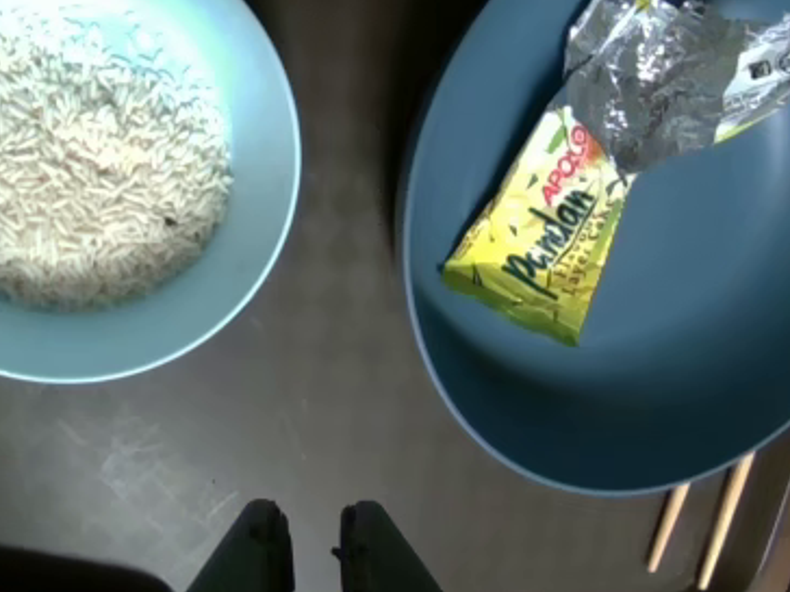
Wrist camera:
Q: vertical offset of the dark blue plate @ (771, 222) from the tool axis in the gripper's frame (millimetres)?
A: Down 27 mm.
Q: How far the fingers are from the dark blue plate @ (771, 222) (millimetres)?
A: About 269 mm.
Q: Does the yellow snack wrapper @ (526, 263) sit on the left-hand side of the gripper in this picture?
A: No.
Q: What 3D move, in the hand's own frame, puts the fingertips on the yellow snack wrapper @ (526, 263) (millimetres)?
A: Right 81 mm, down 34 mm, forward 166 mm.
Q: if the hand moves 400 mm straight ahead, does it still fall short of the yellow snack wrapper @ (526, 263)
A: No.
